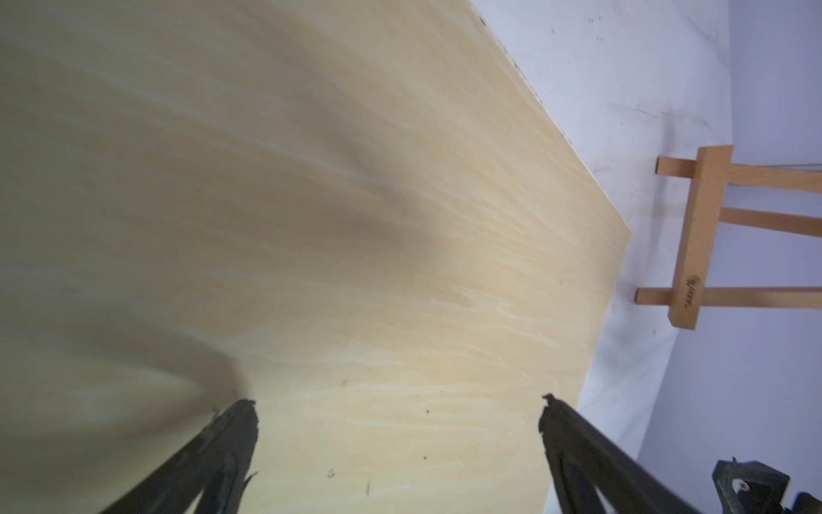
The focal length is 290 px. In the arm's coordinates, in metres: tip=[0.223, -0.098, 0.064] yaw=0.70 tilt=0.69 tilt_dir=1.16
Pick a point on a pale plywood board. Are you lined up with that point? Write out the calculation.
Pale plywood board: pixel (309, 218)
Spot straight below the gripper: (343, 353)
Offset right in the image ≈ -0.012 m
Offset up in the image ≈ 0.059 m
Image right, in the arm's axes = (cos(yaw), sin(yaw)) = (cos(0.70), sin(0.70)) = (0.765, 0.644)
Image up, in the arm's axes = (-sin(yaw), cos(yaw)) = (-0.644, 0.765)
Move = offset right · image right + offset up · image up = -0.012 · (0.765, 0.644) + 0.059 · (-0.644, 0.765) = (-0.047, 0.037) m
Goal = tip + move = (0.223, -0.098) + (-0.047, 0.037) = (0.176, -0.061) m
Length of the move = √((-0.047)² + 0.037²) = 0.060 m
Lined up (within 0.02 m)? 0.060 ≥ 0.02, so no
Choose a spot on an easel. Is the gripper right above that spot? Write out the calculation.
Easel: pixel (712, 172)
Spot straight below the gripper: (343, 353)
Offset right in the image ≈ 0.392 m
Offset up in the image ≈ 0.090 m
Image right, in the arm's axes = (cos(yaw), sin(yaw)) = (cos(0.70), sin(0.70)) = (0.765, 0.644)
Image up, in the arm's axes = (-sin(yaw), cos(yaw)) = (-0.644, 0.765)
Move = offset right · image right + offset up · image up = 0.392 · (0.765, 0.644) + 0.090 · (-0.644, 0.765) = (0.242, 0.321) m
Goal = tip + move = (0.223, -0.098) + (0.242, 0.321) = (0.465, 0.223) m
Length of the move = √(0.242² + 0.321²) = 0.402 m
Lined up (within 0.02 m)? 0.402 ≥ 0.02, so no
